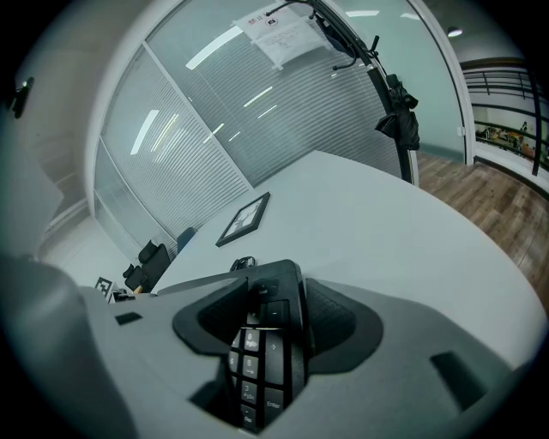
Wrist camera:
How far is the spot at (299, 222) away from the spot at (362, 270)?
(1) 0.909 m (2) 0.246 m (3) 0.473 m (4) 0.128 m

(4) 0.128 m

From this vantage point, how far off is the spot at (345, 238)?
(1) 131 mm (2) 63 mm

(1) 131 mm

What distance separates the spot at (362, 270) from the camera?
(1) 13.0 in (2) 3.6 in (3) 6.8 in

(2) 3.6 in

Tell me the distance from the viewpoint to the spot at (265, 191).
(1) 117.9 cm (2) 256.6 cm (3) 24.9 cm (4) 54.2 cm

(4) 54.2 cm

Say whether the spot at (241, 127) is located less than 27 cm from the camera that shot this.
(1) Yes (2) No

(2) No

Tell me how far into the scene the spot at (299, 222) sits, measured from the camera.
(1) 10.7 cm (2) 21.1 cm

(2) 21.1 cm

